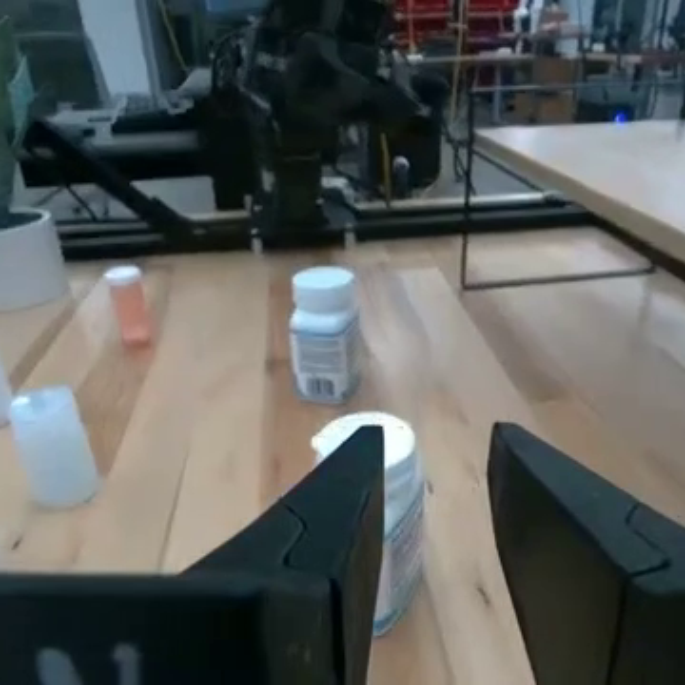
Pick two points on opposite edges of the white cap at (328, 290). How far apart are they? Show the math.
True span: about 3.9 cm
Opposite edges: (293, 290), (354, 290)
Apparent span = 354 - 293 = 61 px
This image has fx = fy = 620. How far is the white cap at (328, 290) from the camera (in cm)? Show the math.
Depth = focal length * true span / apparent span = 620 * 3.9 / 61 = 39.6 cm
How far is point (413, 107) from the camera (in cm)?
51.5
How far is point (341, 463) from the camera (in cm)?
8.8
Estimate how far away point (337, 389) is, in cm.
41.5
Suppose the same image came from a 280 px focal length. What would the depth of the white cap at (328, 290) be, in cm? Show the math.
Depth = focal length * true span / apparent span = 280 * 3.9 / 61 = 17.9 cm
